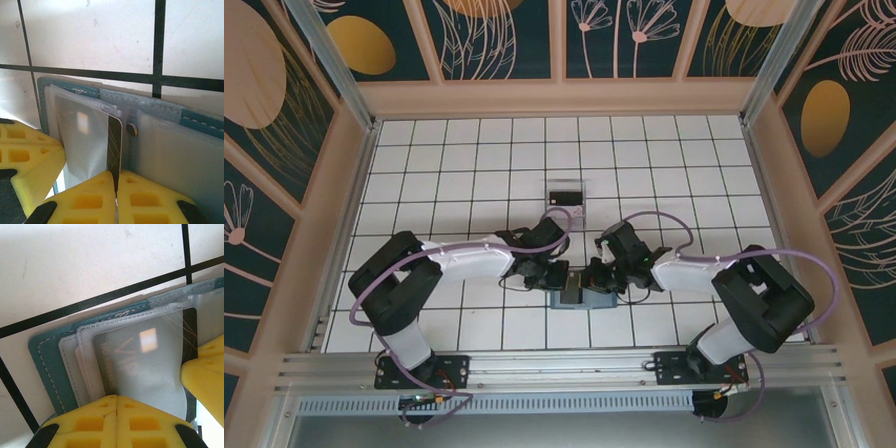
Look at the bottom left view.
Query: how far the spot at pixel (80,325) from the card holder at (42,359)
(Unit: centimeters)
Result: about 2.2 centimeters
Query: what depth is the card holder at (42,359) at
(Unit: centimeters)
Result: about 7.9 centimeters
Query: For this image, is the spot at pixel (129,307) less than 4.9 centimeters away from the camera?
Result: nope
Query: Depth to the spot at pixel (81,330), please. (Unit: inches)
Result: about 3.1 inches
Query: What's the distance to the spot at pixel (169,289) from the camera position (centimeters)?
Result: about 9.6 centimeters
